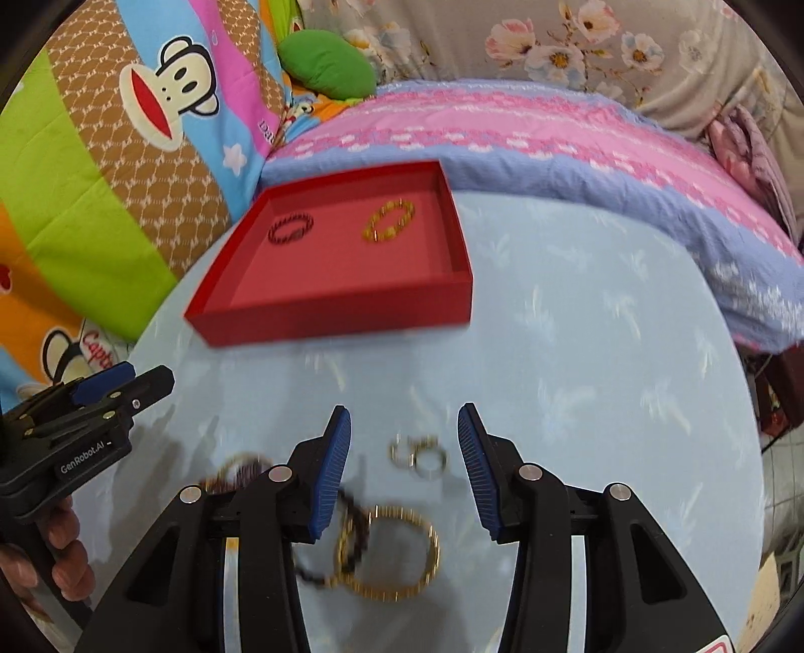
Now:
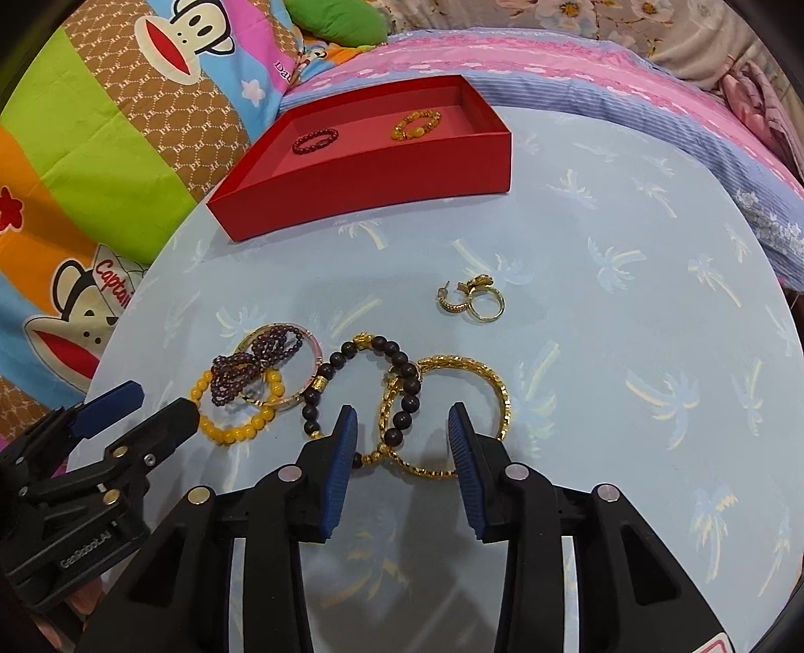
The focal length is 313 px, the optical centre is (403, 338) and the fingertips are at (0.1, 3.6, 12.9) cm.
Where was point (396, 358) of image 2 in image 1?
[351, 506]
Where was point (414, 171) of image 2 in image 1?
[375, 311]
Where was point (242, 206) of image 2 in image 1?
[216, 322]
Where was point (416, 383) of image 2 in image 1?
[365, 532]
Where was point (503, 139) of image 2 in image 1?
[465, 286]
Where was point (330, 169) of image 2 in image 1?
[298, 306]
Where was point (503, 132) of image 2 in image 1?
[464, 277]
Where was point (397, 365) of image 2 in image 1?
[351, 513]
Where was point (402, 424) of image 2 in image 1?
[355, 559]
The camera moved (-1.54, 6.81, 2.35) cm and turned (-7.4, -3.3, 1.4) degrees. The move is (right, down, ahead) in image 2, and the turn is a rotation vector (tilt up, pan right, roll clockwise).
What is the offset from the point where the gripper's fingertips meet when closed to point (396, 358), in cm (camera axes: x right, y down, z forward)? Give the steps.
Same point in image 1: (351, 506)
Lens distortion: too large to triangulate
Depth by eye ≈ 14.6 cm
Right of the camera = (x − centre x) × depth / focal length = (396 − 403) × 14.6 / 313 = -0.3 cm
Down from the camera = (y − centre y) × depth / focal length = (358 − 338) × 14.6 / 313 = 0.9 cm
Offset = (right, down, depth) − fingertips = (-0.3, 0.9, 14.6) − (0.1, 3.6, 12.9) = (-0.4, -2.7, 1.7) cm
Would closing now pinch that exact spot? no
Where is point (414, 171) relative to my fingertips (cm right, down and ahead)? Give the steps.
Same point in image 1: (375, 311)
Lens distortion: too large to triangulate
Depth by eye ≈ 19.2 cm
Right of the camera ≈ 0.8 cm
Down from the camera ≈ -11.4 cm
Offset = (right, down, depth) − fingertips = (0.8, -11.4, 19.2) − (0.1, 3.6, 12.9) = (0.7, -15.0, 6.3) cm
Would closing now pinch that exact spot? no
